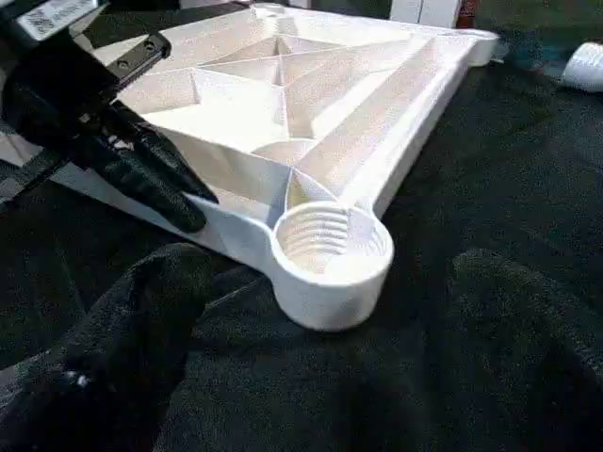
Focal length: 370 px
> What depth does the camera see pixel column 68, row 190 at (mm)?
275 millimeters
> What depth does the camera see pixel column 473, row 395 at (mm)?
164 millimeters
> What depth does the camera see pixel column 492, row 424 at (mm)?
154 millimeters
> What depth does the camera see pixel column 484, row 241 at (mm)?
248 millimeters
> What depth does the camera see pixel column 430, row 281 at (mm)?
217 millimeters
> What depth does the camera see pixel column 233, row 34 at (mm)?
478 millimeters
